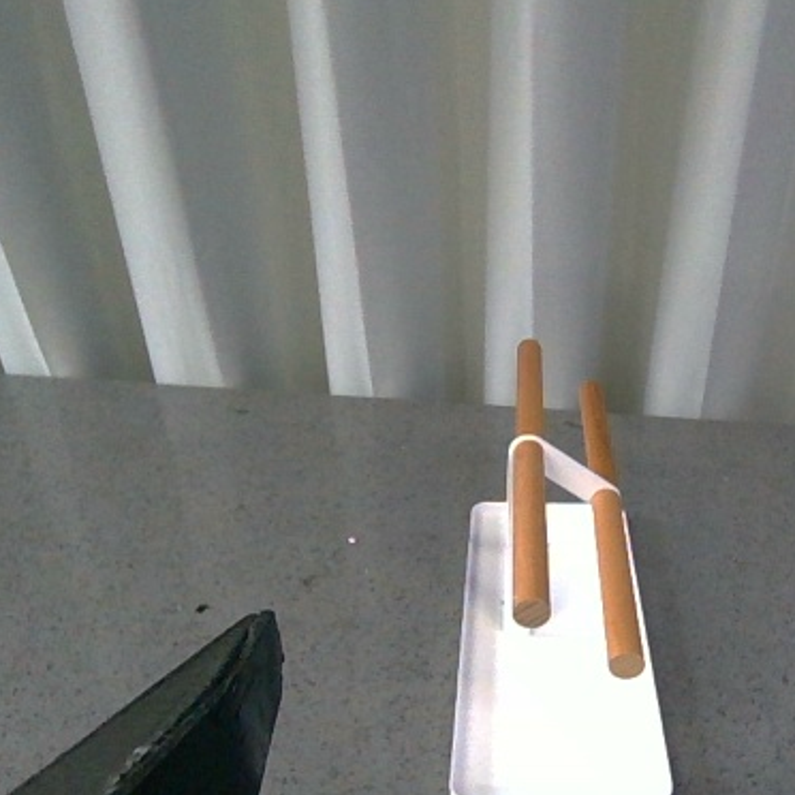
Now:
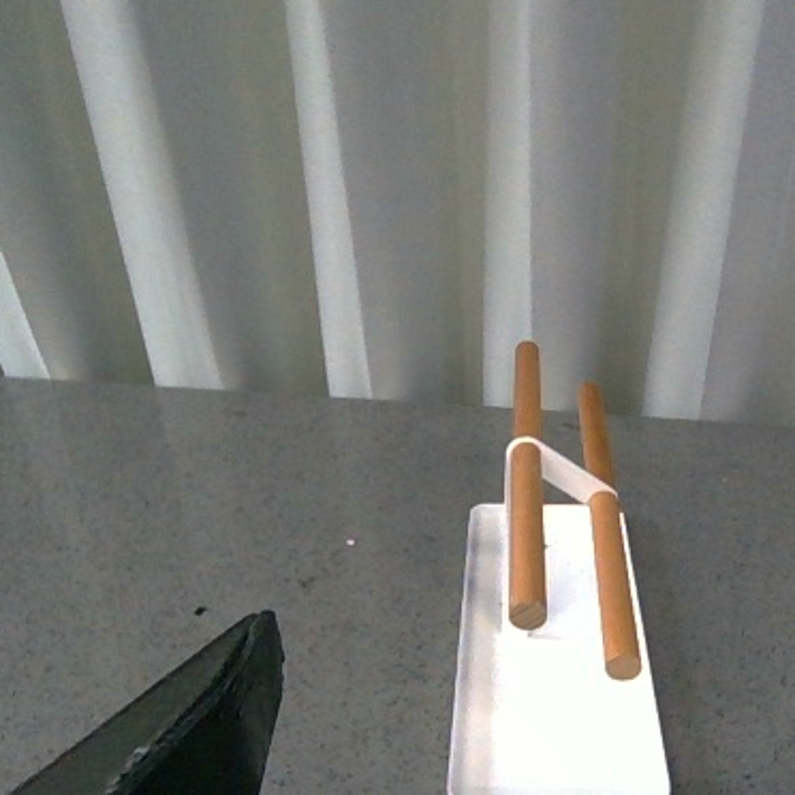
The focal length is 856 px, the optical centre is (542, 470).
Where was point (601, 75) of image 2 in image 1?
[604, 74]
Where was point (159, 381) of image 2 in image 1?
[160, 379]
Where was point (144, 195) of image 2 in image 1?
[145, 192]
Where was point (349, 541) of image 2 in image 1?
[350, 539]
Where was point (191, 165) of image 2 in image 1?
[192, 163]
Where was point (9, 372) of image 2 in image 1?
[10, 370]
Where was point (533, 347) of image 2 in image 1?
[535, 345]
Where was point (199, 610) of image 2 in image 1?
[201, 607]
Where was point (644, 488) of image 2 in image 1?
[646, 486]
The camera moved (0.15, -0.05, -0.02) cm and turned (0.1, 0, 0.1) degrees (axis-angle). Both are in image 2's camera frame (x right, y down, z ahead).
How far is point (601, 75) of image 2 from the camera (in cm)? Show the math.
Match in image 1: (604, 74)
Lens distortion: small
Without the rotation = (604, 74) rotated by (-0.1, 0, -0.1) degrees = (603, 76)
Parallax in x = 603 − 601 = 2 px, too small to triangulate
Estimated depth ≈ 59.4 cm
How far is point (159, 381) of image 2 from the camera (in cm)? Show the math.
Match in image 1: (160, 379)
Lens distortion: small
Without the rotation = (160, 379) rotated by (-0.1, 0, -0.1) degrees = (160, 381)
Parallax in x = 160 − 159 = 1 px, too small to triangulate
Estimated depth ≈ 75.7 cm
